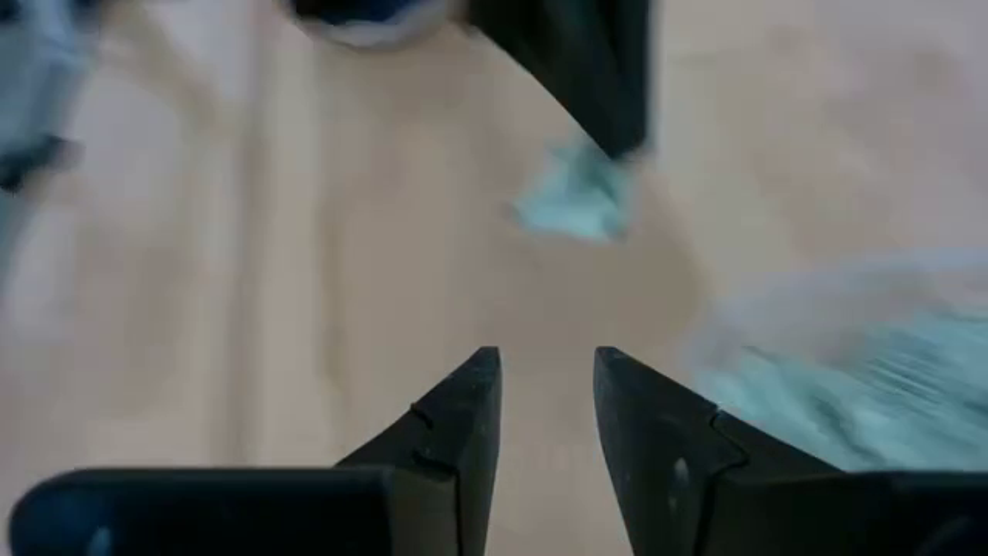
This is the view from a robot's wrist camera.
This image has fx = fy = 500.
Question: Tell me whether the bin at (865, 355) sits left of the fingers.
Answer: no

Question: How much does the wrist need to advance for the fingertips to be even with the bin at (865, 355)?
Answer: approx. 8.8 centimetres

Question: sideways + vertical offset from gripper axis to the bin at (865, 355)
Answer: 14.4 centimetres to the right, 4.7 centimetres down

